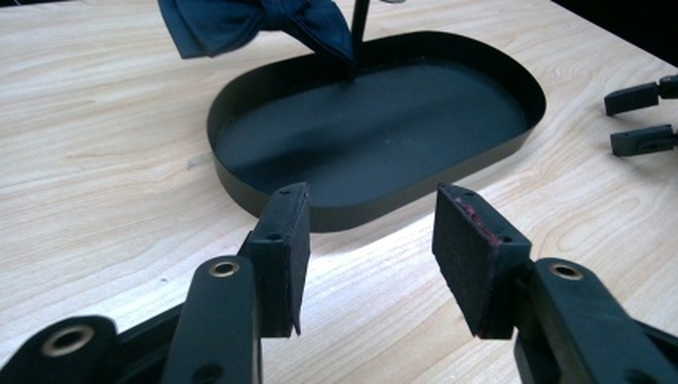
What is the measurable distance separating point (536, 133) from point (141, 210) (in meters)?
0.33

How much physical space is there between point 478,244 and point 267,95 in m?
0.26

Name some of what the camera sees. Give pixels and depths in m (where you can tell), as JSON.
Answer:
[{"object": "tray wall ahead", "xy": [363, 212], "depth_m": 0.220}, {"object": "bow tie", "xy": [256, 26]}, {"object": "thin upright post", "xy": [358, 28], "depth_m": 0.287}]

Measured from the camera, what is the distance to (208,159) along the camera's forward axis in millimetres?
254

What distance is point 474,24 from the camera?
446mm

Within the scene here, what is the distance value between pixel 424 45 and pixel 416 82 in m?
0.05

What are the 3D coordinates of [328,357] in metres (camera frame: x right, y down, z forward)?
(-0.006, 0.087, 0.181)

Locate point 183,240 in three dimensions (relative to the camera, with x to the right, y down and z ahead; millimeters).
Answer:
(-96, 30, 212)

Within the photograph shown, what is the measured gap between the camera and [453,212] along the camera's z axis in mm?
89

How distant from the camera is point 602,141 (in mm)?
327

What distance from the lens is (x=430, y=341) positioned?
7.60 inches

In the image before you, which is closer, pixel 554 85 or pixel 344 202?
pixel 344 202

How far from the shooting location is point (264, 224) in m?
0.08

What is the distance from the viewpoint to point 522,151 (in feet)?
0.99

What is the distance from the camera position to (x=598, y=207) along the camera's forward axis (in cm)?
27.2

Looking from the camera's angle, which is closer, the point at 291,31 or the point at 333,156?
the point at 291,31

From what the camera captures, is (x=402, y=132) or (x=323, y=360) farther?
(x=402, y=132)

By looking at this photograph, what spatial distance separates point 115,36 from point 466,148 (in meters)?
0.35
